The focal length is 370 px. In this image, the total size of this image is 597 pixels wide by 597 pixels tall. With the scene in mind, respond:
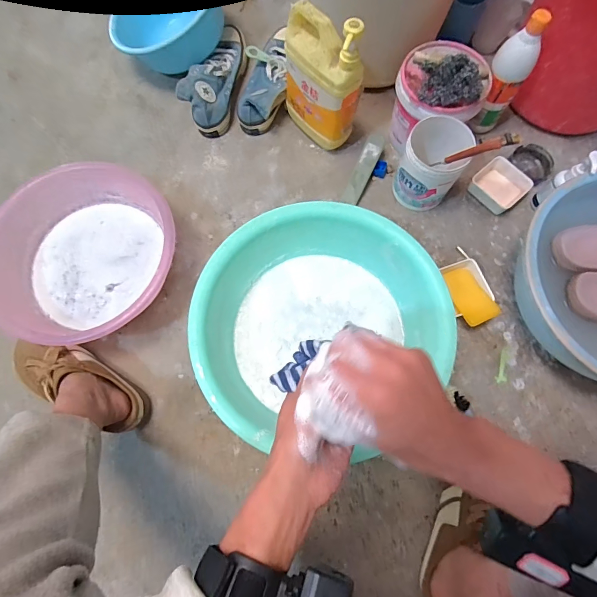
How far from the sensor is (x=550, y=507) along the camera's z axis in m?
0.227

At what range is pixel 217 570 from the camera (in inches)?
8.86

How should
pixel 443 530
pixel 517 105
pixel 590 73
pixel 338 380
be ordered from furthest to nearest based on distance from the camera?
pixel 517 105 > pixel 590 73 > pixel 443 530 > pixel 338 380

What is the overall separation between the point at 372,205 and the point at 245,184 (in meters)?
0.256

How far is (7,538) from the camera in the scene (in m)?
0.269

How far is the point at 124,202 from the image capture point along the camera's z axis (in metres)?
0.697

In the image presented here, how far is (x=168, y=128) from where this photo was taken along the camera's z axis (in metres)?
0.786

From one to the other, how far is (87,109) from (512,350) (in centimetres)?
99.8

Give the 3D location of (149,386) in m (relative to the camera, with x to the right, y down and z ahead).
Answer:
(-0.251, 0.147, 0.619)

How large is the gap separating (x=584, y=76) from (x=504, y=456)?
0.735m

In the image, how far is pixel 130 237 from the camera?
674 mm

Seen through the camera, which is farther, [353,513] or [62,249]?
[62,249]

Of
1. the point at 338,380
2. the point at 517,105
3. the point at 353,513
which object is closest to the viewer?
the point at 338,380

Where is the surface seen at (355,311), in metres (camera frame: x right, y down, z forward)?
(0.096, 0.022, 0.624)

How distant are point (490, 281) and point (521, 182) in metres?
0.218

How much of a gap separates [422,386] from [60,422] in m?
0.419

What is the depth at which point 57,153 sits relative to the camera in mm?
772

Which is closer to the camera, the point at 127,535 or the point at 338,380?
the point at 338,380

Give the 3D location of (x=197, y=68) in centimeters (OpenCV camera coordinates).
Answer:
(-20.3, -46.2, 74.0)

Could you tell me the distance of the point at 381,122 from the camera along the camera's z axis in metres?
0.787

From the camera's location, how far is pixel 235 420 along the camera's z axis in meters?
0.488

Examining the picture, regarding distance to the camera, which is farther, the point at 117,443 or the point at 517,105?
the point at 517,105

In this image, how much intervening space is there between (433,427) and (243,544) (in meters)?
0.146
